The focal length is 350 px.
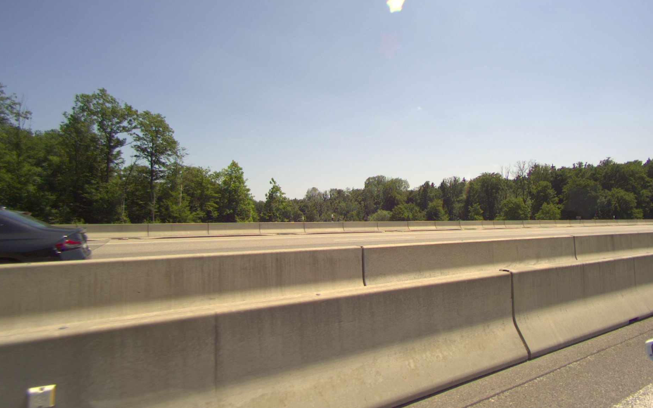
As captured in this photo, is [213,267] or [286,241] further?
[286,241]

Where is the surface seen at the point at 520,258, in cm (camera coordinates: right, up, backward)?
(394, -108, -704)

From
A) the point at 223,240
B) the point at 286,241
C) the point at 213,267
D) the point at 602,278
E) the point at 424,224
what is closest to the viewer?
the point at 213,267

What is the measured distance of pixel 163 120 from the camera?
5229 cm

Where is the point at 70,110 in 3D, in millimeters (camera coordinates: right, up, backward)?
(-37162, 13047, -50279)

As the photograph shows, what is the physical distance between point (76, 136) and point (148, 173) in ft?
35.7

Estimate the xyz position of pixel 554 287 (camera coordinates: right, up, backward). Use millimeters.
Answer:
(2666, -945, -4057)

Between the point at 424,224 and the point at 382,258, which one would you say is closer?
the point at 382,258

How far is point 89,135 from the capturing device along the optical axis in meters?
45.4

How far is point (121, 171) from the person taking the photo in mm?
55355

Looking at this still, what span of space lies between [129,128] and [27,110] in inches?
553

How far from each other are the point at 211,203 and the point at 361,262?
57.5 metres

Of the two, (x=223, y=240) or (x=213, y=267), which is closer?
(x=213, y=267)

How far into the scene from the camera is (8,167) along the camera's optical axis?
138ft

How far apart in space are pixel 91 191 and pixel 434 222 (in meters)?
42.8

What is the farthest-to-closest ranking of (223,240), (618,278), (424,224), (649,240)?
(424,224) > (649,240) > (223,240) > (618,278)

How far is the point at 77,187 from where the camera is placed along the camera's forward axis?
48898mm

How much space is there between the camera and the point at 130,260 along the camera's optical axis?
3.55 meters

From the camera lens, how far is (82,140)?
50.4 meters

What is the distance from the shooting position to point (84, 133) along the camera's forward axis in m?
45.6

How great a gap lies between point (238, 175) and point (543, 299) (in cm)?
5855

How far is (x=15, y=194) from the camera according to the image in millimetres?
40860

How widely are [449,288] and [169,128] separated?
57.9 meters
